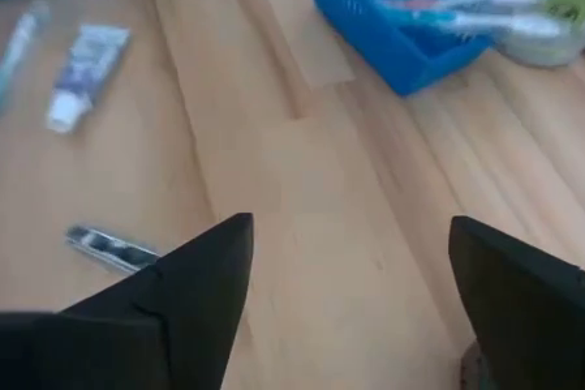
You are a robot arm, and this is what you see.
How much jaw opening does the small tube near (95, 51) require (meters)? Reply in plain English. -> To fit around the small tube near (95, 51), the fingers should spread 0.028 meters.
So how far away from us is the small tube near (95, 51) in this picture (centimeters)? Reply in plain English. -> In camera coordinates, the small tube near (95, 51) has a depth of 30.3 centimeters.
